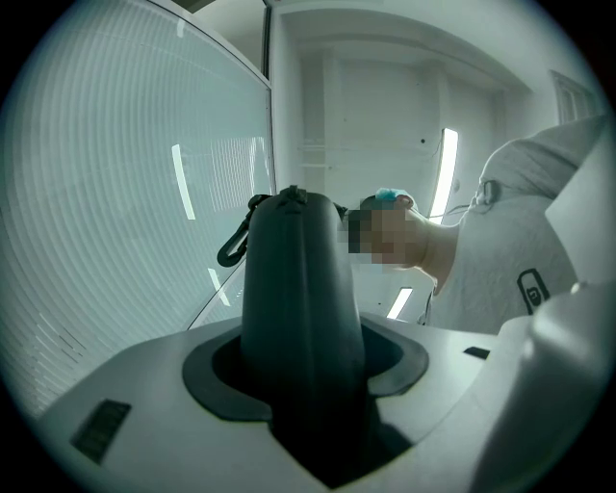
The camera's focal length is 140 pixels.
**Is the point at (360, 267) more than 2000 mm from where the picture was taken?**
Yes

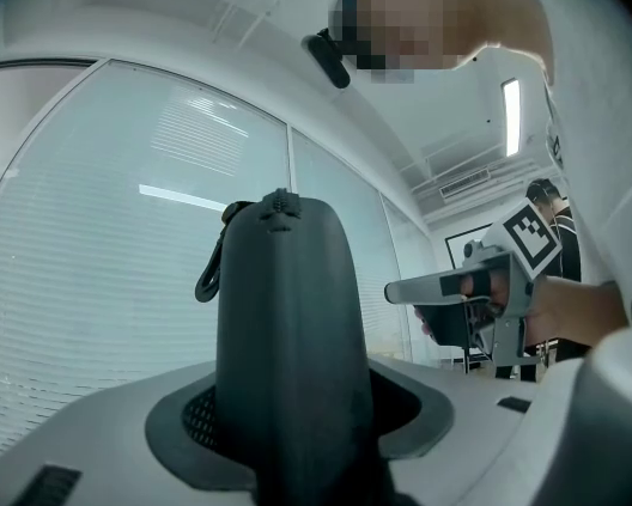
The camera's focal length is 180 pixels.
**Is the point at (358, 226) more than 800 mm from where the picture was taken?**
Yes

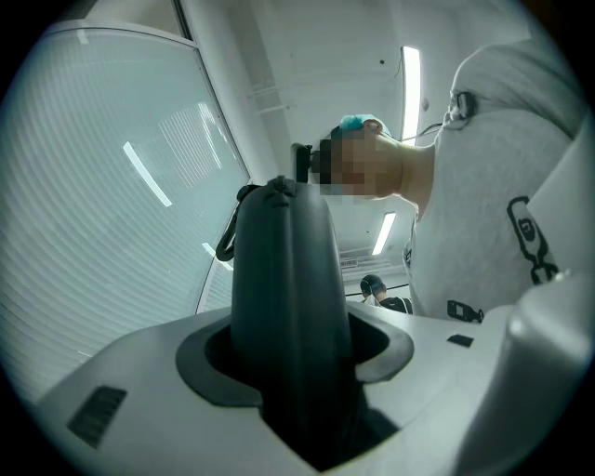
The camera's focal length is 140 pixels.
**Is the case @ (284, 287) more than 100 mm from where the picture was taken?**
No

